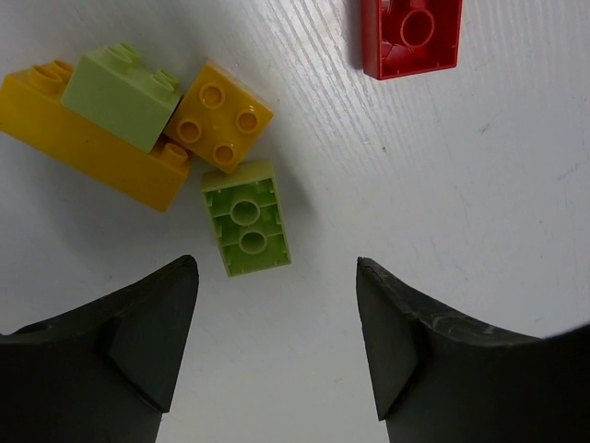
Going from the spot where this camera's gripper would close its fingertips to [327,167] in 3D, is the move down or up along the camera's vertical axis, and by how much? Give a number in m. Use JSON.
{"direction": "up", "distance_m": 0.045}

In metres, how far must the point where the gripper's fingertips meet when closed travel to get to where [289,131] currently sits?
0.06

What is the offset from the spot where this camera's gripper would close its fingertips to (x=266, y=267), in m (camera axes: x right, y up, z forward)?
(-0.005, -0.003, 0.023)

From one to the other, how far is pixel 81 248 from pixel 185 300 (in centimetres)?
8.1

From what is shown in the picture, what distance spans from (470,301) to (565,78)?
0.14m

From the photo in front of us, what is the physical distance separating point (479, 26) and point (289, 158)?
0.10m

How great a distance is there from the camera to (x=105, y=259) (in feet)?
0.61

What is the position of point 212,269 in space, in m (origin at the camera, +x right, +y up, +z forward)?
(-0.041, -0.024, 0.197)

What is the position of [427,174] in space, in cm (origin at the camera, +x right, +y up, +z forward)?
(7.2, 2.6, 18.8)

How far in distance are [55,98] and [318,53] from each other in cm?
10.0

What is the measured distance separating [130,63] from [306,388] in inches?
9.12

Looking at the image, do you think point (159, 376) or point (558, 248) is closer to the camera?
point (159, 376)

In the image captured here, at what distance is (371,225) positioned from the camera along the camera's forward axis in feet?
0.65

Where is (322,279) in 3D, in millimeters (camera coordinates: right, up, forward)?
(20, -32, 212)

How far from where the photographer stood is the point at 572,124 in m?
0.18

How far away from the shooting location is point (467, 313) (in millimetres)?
246

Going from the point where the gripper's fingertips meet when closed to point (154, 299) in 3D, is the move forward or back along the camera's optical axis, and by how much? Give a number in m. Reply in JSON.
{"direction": "back", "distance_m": 0.047}

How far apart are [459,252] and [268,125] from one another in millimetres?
139

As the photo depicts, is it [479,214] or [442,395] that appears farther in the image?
[479,214]

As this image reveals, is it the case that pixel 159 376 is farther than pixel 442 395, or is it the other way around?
pixel 159 376

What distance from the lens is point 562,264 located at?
9.29 inches

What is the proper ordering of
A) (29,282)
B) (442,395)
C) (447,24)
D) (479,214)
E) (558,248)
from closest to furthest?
(442,395), (447,24), (29,282), (479,214), (558,248)

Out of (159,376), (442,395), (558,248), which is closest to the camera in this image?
(442,395)

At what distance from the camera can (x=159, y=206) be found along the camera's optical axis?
141 mm

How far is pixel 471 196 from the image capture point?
0.20 m

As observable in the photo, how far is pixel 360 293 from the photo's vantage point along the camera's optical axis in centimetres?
13.8

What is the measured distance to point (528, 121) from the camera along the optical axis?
18.1 cm
